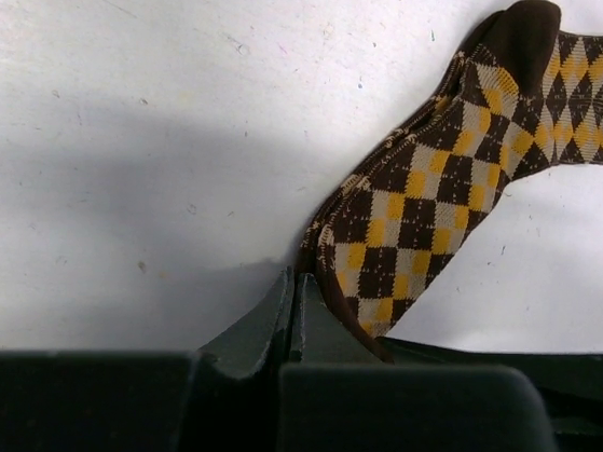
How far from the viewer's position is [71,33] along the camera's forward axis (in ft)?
0.366

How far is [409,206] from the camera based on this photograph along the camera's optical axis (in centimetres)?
18.9

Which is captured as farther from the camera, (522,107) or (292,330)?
(522,107)

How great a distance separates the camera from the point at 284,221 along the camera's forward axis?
0.164m

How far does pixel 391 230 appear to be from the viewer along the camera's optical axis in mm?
186

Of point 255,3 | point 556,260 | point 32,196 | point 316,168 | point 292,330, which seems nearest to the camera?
point 292,330

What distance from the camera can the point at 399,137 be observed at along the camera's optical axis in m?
0.182

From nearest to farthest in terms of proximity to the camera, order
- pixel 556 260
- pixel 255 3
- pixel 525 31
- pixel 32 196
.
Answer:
pixel 32 196, pixel 255 3, pixel 525 31, pixel 556 260

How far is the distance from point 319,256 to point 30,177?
95mm

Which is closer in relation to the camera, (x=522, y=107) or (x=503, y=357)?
(x=503, y=357)

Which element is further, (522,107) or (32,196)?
(522,107)

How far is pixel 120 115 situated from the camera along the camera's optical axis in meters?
0.123

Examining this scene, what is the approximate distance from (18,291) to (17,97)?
0.053 m

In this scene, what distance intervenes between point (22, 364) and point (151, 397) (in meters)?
0.011

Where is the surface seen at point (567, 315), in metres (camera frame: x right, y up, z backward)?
(0.234, -0.079, -0.359)

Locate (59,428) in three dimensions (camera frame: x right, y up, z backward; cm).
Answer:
(-1.8, -1.5, -3.1)

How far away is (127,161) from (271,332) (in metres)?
0.072

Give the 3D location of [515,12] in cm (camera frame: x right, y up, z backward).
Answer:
(10.1, 10.1, -19.6)

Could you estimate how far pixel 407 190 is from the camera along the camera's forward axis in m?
0.186

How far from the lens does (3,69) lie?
0.106m

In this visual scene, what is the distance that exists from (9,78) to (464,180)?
182 mm

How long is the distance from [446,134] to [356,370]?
17.7 cm

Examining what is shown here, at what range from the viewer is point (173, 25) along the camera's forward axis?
12.5cm
